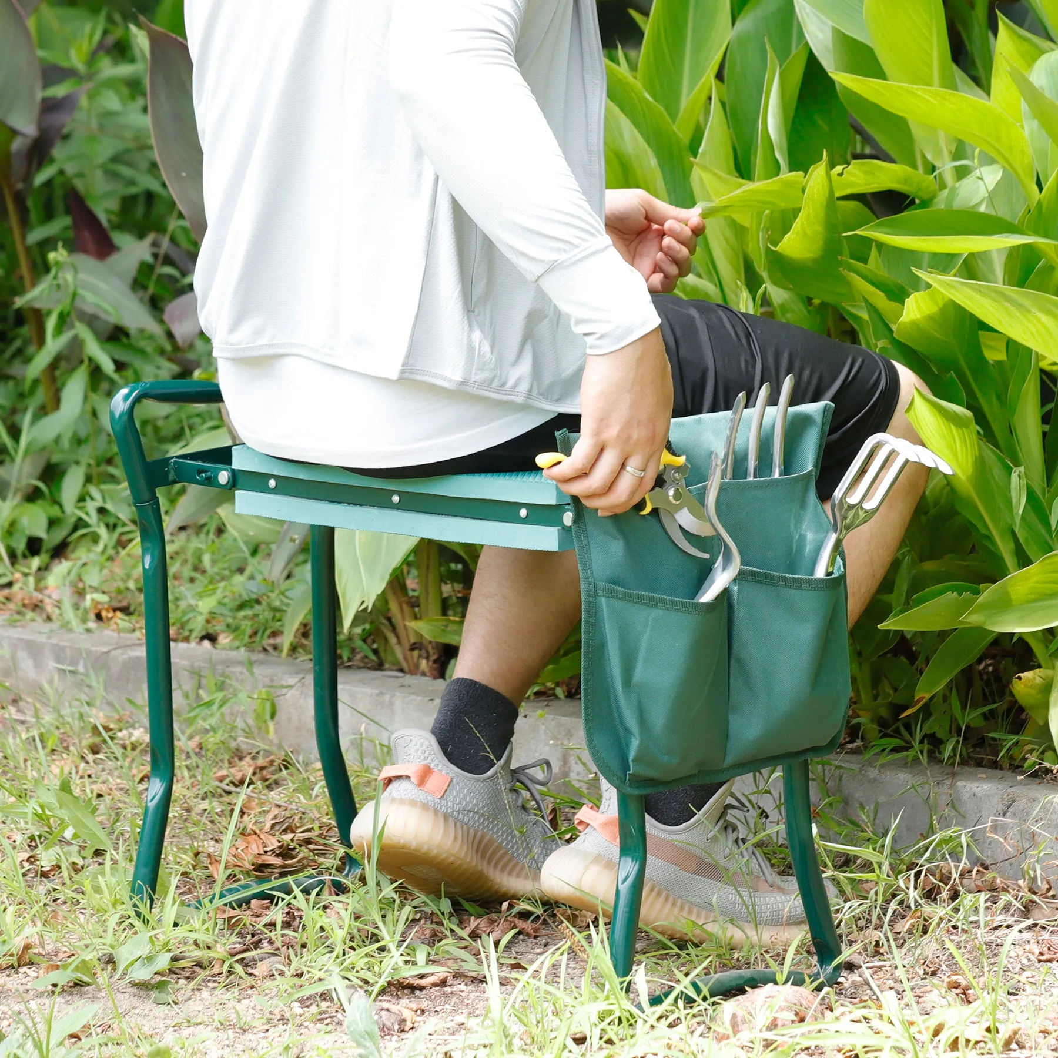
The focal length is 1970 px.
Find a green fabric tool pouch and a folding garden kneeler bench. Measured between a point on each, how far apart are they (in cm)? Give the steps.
Green fabric tool pouch: pixel (723, 645), depth ≈ 179.3 cm
Folding garden kneeler bench: pixel (629, 629), depth ≈ 174.6 cm
Gap in the image plane ≈ 8.9 cm
Depth gap = 179.3 − 174.6 = 4.7 cm
Total distance = √(gap in the image plane² + depth gap²) = √(8.9² + 4.7²) = 10.1 cm
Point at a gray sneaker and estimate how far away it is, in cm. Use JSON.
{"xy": [682, 876], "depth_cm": 197.6}
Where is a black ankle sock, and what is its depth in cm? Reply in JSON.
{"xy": [474, 725], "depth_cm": 210.4}
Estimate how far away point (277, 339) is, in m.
1.849
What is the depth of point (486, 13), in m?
1.672
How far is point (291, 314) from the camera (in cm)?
184.2
